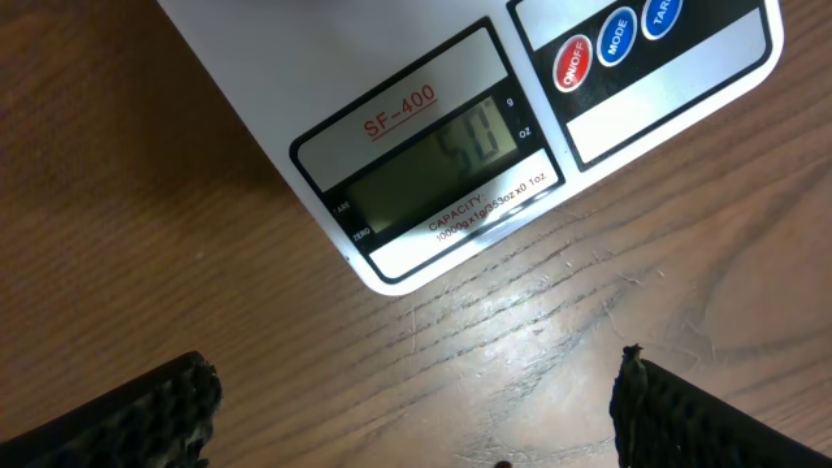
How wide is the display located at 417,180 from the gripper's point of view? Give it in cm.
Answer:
Looks like 1.9 centimeters.
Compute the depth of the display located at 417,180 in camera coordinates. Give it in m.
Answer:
I'd say 0.131 meters.
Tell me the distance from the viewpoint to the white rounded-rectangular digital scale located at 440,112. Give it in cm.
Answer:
It's about 12.4 centimeters away.
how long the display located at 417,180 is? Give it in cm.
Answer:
I'd say 5.2 centimeters.
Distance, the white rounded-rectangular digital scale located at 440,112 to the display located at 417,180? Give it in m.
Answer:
Around 0.021 meters.
